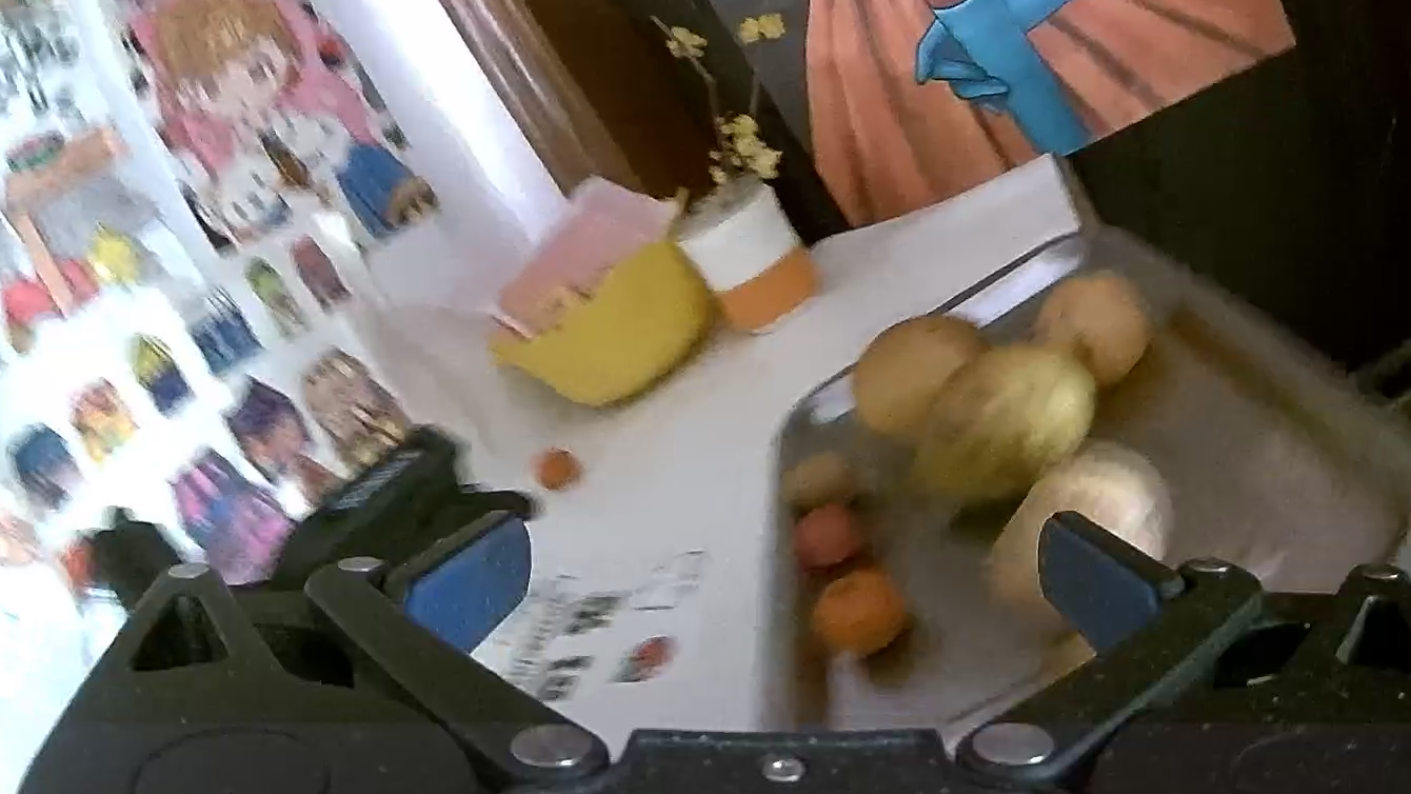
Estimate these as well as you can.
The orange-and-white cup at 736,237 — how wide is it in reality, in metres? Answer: 0.076 metres.
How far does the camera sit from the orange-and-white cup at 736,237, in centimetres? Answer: 57.7 centimetres.
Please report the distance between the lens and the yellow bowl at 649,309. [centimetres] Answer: 60.3 centimetres.
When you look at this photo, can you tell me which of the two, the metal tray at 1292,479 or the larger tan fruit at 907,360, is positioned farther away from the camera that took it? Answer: The larger tan fruit.
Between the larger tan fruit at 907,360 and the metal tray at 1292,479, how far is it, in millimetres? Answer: 166 millimetres.
